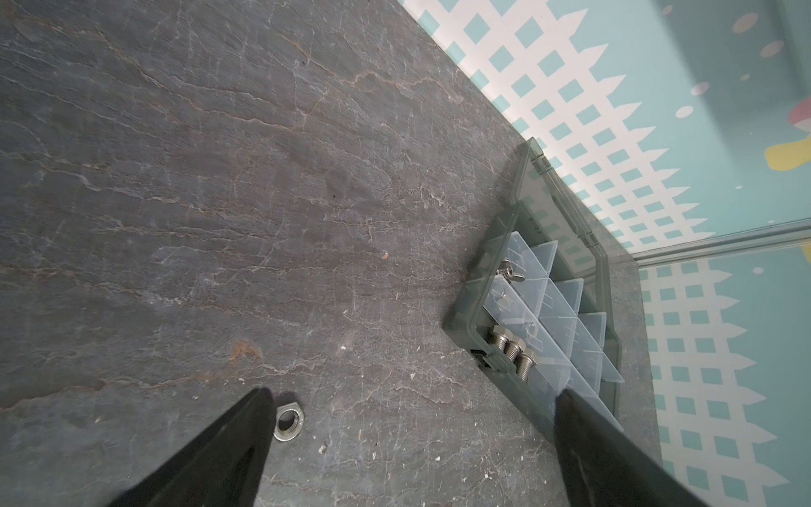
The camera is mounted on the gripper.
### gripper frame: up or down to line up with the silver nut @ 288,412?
Down

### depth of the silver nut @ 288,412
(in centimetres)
20.7 centimeters

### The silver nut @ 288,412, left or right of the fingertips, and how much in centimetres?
Left 8.8 centimeters

